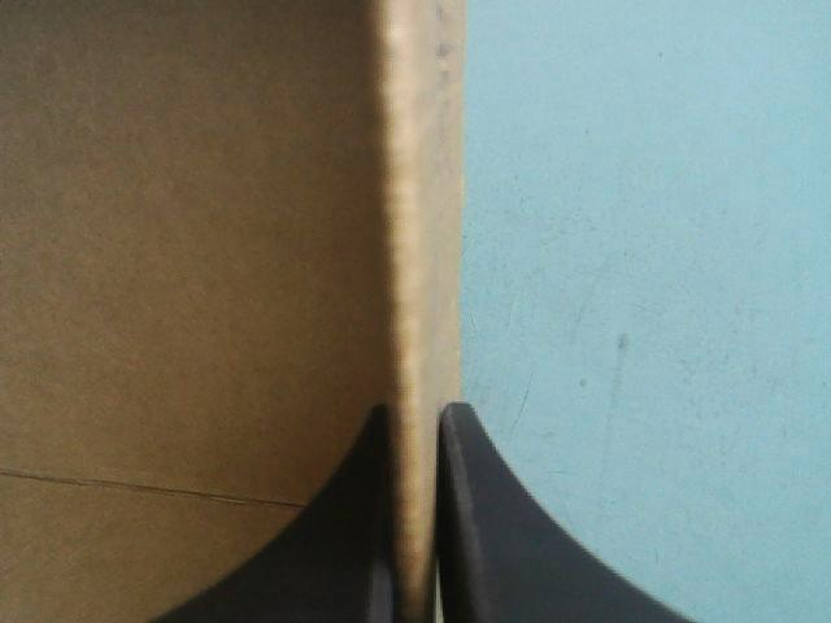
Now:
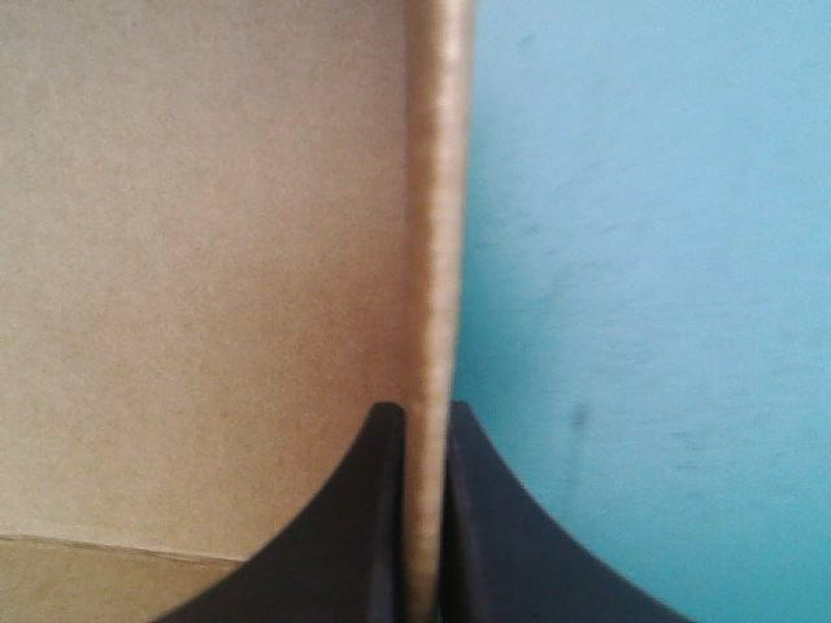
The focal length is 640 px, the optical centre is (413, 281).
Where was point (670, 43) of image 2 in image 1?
[697, 145]
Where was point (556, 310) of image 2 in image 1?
[625, 277]
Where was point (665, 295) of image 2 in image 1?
[689, 279]
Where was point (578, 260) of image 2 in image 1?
[640, 250]
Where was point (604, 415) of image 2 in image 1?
[650, 345]
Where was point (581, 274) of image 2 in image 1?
[641, 258]
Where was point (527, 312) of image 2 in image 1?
[609, 275]
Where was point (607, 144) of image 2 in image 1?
[660, 189]
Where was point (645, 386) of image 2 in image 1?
[675, 331]
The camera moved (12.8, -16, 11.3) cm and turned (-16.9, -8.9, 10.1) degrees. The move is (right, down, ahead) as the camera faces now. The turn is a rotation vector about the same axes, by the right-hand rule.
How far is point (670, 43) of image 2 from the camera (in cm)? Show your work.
Match in image 1: (697, 145)
Lens distortion: small
With the camera's turn undone = (697, 145) rotated by (16.9, 8.9, -10.1) degrees = (822, -169)
Disparity in y = -169 - 43 = -212 px
Pixels from centre = -169 - 281 = -450 px
Depth = (focal length × move down - pixels from centre × move ahead) / disparity = (640 × (-16) - (-450) × 11.3) / (-212) = (-10240 - (-5085)) / (-212) = -5155 / (-212) = 24.3 cm
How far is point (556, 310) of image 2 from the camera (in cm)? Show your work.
Match in image 1: (625, 277)
Lens distortion: small
With the camera's turn undone = (625, 277) rotated by (16.9, 8.9, -10.1) degrees = (736, 23)
Disparity in y = 23 - 310 = -287 px
Pixels from centre = 23 - 281 = -258 px
Depth = (focal length × move down - pixels from centre × move ahead) / disparity = (640 × (-16) - (-258) × 11.3) / (-287) = (-10240 - (-2915.4)) / (-287) = -7324.6 / (-287) = 25.5 cm
